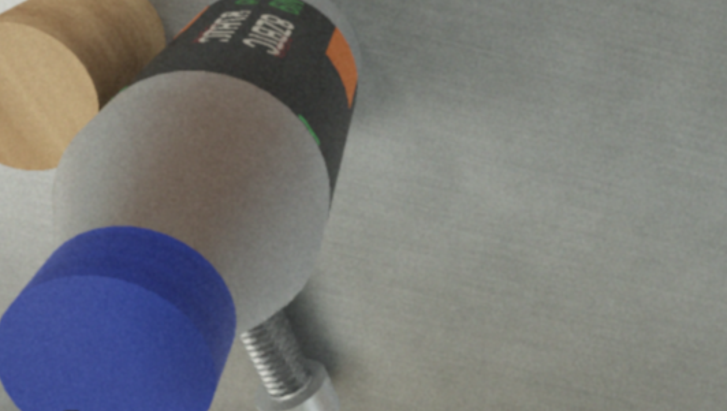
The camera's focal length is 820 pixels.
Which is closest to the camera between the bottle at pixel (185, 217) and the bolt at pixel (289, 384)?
The bottle.
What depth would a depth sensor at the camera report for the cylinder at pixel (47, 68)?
About 7.2 in.
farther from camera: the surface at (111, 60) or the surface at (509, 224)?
The surface at (509, 224).
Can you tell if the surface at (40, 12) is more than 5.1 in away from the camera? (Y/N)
Y.
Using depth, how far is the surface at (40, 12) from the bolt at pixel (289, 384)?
About 5.3 in.
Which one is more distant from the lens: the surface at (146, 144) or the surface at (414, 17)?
The surface at (414, 17).
